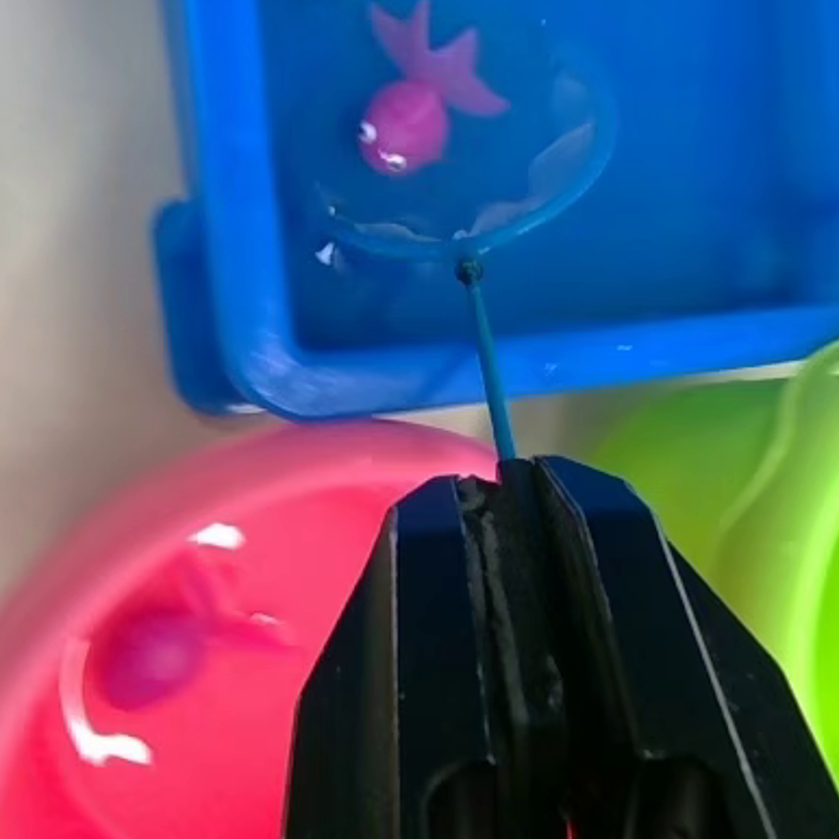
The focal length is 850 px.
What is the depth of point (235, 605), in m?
0.193
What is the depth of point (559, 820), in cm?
6.5
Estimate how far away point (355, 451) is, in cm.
13.2
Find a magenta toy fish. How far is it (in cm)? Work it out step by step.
Position in the image: (414, 103)
Endpoints: (379, 7), (442, 146)
Span in pixels = sqrt((442 - 379)^2 + (146 - 7)^2) = 153 px
Real span ≈ 3.4 cm
Depth = focal length * real span / span in pixels = 850 * 3.4 / 153 = 18.9 cm
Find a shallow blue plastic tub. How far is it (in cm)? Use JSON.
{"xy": [614, 342], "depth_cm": 15.6}
